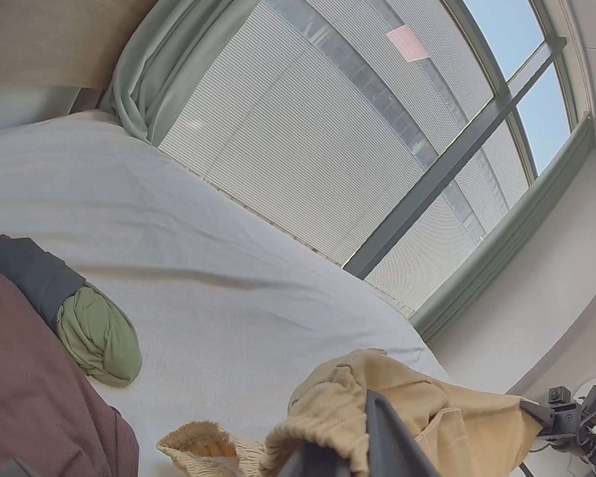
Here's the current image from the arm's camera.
Operator: Which object, the spot at pixel <133, 351> or the spot at pixel <372, 129>, has more distance to the camera?
Robot: The spot at pixel <372, 129>, I'd say.
Operator: How far is the spot at pixel <147, 184> from where the picture was taken? (Unit: mm) A rough figure will do.
Robot: Close to 702 mm.
Operator: Depth comparison between the spot at pixel <428, 118> and the spot at pixel <347, 301>: which is farther?
Robot: Probably the spot at pixel <428, 118>.
